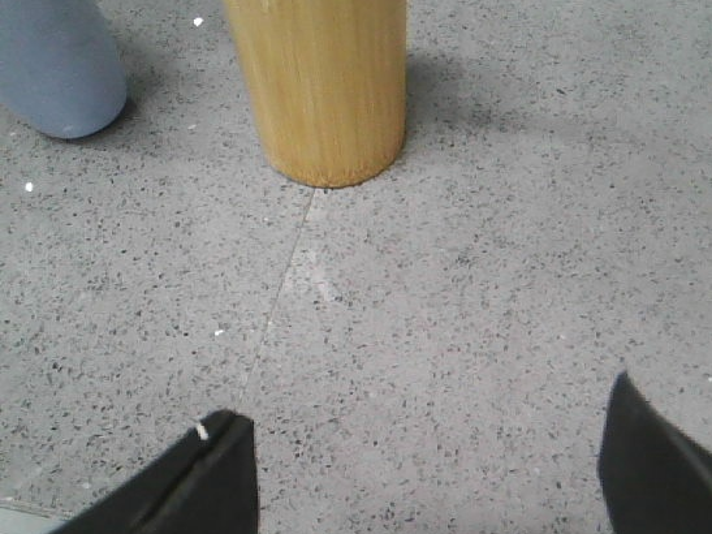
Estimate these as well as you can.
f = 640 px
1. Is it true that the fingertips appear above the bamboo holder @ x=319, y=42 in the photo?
no
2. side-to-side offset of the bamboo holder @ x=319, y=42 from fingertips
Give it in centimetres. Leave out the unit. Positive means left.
+4.2
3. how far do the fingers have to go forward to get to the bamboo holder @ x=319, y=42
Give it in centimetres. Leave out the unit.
18.2
